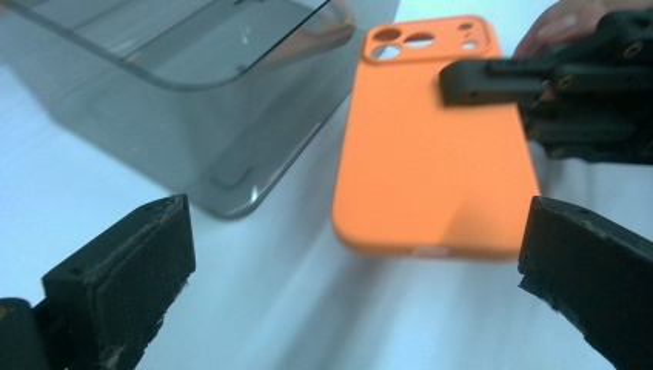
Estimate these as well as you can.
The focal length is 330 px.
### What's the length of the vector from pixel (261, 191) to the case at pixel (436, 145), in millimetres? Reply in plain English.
Straight-line distance, pixel (261, 191) to the case at pixel (436, 145): 108 mm.

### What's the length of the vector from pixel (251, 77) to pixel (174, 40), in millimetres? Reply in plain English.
Straight-line distance, pixel (251, 77) to pixel (174, 40): 196 mm.

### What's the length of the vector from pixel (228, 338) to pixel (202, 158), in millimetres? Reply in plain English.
Straight-line distance, pixel (228, 338) to pixel (202, 158): 86 mm.

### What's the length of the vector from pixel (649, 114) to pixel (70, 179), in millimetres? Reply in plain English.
Straight-line distance, pixel (649, 114) to pixel (70, 179): 299 mm.

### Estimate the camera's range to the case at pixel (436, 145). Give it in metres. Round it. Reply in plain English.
Along the camera's viewing axis, the case at pixel (436, 145) is 0.13 m out.

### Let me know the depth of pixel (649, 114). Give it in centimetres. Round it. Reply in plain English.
Along the camera's viewing axis, pixel (649, 114) is 15 cm out.

